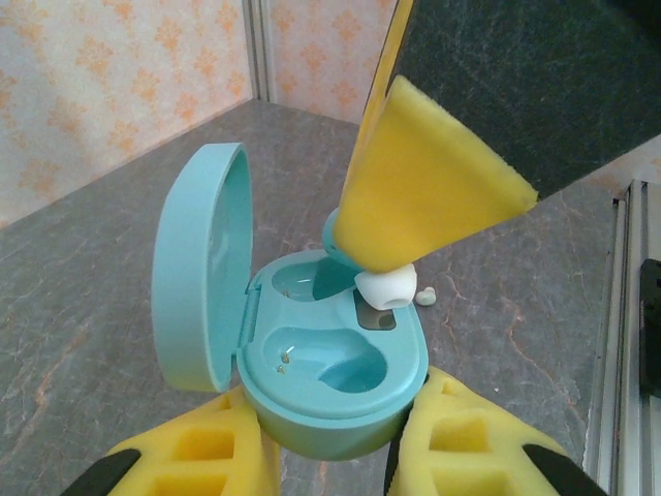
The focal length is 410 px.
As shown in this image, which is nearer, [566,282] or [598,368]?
[598,368]

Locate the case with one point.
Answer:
(331, 388)

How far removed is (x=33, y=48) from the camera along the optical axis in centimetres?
51.9

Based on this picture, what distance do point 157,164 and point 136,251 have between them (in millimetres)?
219

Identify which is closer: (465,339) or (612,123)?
(612,123)

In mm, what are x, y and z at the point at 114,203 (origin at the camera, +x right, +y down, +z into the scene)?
(-306, -66, 585)

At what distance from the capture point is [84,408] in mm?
351

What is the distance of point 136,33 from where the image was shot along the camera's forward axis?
631 millimetres

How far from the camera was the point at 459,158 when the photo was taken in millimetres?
71

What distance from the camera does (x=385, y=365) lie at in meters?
0.079

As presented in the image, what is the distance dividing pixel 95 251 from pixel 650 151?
2.631 feet

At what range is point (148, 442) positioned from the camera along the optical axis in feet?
0.216

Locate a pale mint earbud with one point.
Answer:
(385,287)

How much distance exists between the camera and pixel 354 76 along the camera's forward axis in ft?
2.593

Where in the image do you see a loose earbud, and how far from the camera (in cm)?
[425,297], 43.6 cm

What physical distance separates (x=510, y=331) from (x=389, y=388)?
39.2 centimetres

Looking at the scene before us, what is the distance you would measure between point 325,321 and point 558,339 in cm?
40.6

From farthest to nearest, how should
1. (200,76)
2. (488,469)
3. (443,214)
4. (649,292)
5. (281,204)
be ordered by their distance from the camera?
(200,76) > (281,204) > (649,292) > (443,214) > (488,469)

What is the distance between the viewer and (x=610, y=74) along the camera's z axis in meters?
0.063

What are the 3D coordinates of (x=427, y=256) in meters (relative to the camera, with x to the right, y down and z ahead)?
(0.125, 0.010, 0.502)
